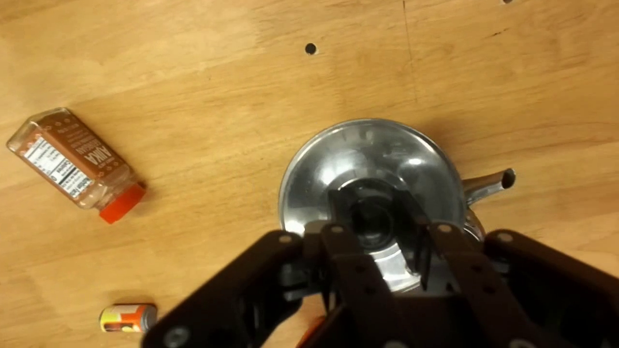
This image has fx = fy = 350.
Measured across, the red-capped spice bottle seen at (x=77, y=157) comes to six centimetres.
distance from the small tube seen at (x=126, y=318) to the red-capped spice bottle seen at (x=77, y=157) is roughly twenty centimetres
